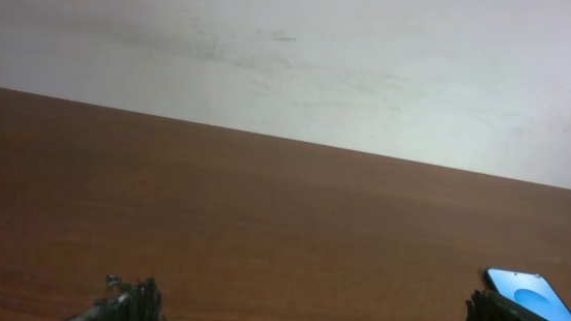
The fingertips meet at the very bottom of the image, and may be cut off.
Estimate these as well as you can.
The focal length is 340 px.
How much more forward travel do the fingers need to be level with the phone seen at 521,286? approximately 8.7 inches
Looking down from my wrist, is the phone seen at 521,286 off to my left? no
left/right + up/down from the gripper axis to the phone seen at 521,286 right 9.0 inches and down 7.8 inches
